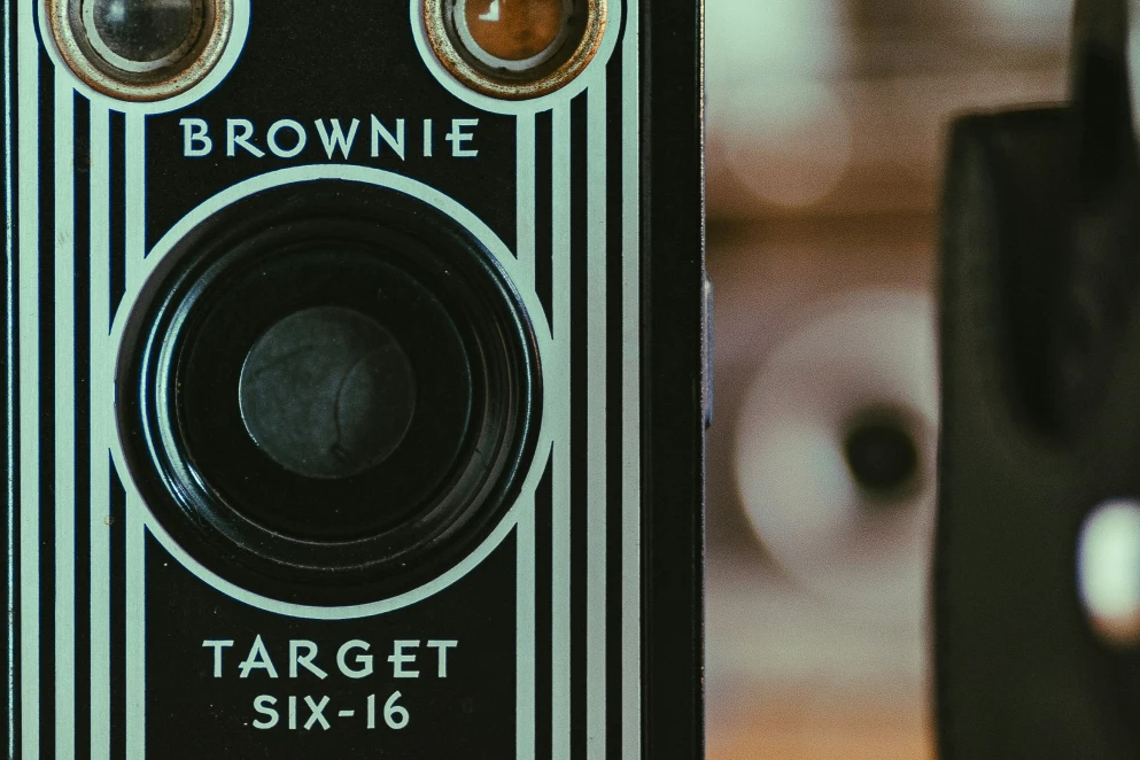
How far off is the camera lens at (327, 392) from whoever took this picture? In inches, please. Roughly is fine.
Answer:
16
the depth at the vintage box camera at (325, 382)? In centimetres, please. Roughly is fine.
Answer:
41
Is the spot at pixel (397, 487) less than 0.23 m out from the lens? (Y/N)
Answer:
N
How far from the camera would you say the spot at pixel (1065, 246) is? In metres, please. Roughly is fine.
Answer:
0.38
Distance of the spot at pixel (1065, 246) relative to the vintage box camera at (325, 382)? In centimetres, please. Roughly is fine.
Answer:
9
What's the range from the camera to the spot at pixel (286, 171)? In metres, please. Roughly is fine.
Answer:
0.41
